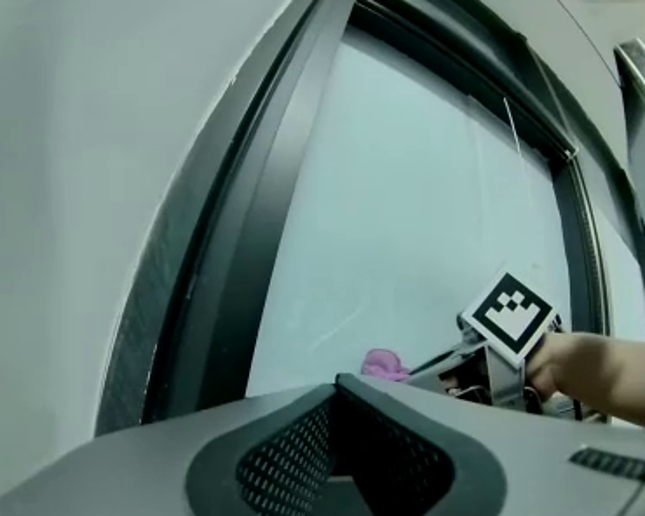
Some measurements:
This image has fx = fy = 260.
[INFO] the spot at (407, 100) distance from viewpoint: 0.470 metres.
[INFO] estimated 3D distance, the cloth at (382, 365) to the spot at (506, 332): 0.146 metres.
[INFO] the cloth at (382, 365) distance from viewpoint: 0.286 metres.
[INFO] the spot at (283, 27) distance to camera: 0.271 metres.
